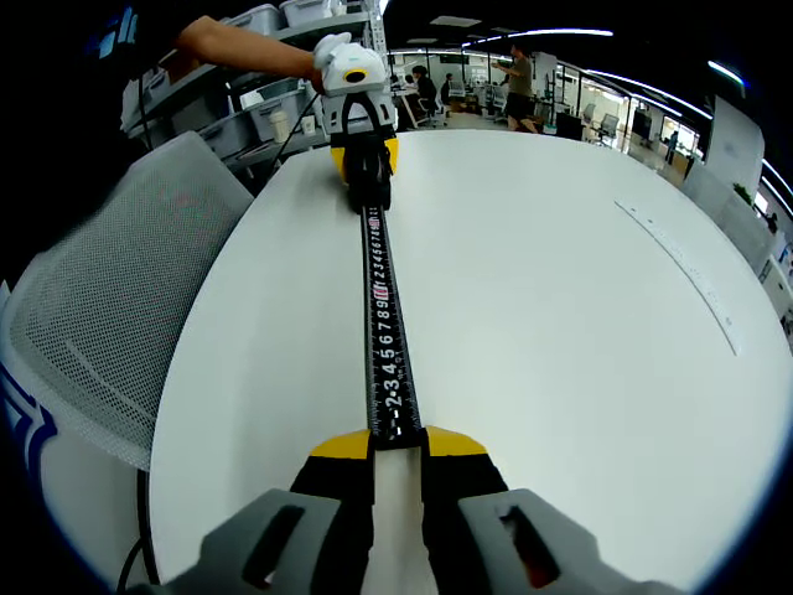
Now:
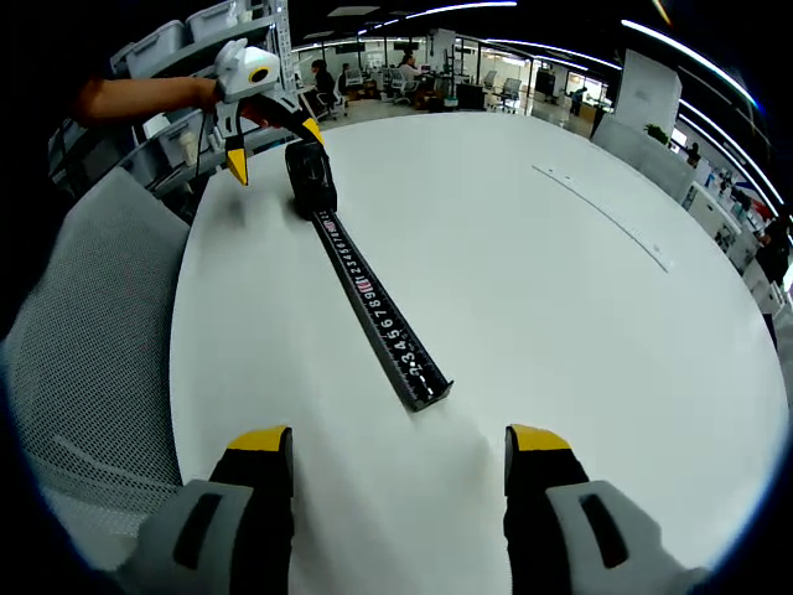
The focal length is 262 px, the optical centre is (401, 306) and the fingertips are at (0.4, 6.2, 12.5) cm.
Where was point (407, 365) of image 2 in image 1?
[386, 392]
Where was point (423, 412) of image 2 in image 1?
[383, 453]
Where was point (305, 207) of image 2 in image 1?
[356, 199]
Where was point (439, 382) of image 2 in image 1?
[412, 424]
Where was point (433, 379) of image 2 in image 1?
[407, 419]
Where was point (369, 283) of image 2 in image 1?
[387, 292]
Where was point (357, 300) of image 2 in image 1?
[367, 306]
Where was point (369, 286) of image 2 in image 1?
[386, 295]
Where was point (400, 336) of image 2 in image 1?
[394, 358]
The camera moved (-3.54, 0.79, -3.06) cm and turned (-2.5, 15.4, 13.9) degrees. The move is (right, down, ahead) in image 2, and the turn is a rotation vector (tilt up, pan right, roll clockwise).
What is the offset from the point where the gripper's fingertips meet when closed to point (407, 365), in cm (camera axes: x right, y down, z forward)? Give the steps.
In image 1: (386, 392)
Lens distortion: small
With the camera's turn undone = (386, 392) rotated by (2.5, -15.4, -13.9) degrees = (335, 393)
Shift in x = 335 - 407 = -72 px
Pixels from centre = 335 - 401 = -66 px
Depth = (focal length × move right - pixels from centre × move ahead) / shift = (262 × (-3.54) - (-66) × (-3.06)) / (-72) = (-927.48 - 201.96) / (-72) = -1129.44 / (-72) = 15.7 cm
Right of the camera = (x - centre x) × depth / focal length = (407 - 401) × 15.7 / 262 = 0.4 cm
Down from the camera = (y - centre y) × depth / focal length = (365 - 306) × 15.7 / 262 = 3.5 cm
Offset = (right, down, depth) - fingertips = (0.4, 3.5, 15.7) - (0.4, 6.2, 12.5) = (0.0, -2.7, 3.2) cm
Between the fingers? no
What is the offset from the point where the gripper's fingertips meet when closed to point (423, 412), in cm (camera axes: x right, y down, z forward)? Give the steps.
In image 1: (383, 453)
Lens distortion: noticeable, but triangulation still works here
With the camera's turn undone = (383, 453) rotated by (2.5, -15.4, -13.9) degrees = (347, 452)
Shift in x = 347 - 423 = -76 px
Pixels from centre = 347 - 401 = -54 px
Depth = (focal length × move right - pixels from centre × move ahead) / shift = (262 × (-3.54) - (-54) × (-3.06)) / (-76) = (-927.48 - 165.24) / (-76) = -1092.72 / (-76) = 14.4 cm
Right of the camera ≈ 1.3 cm
Down from the camera ≈ 6.1 cm
Offset = (right, down, depth) - fingertips = (1.3, 6.1, 14.4) - (0.4, 6.2, 12.5) = (0.9, -0.1, 1.9) cm
Between the fingers? no
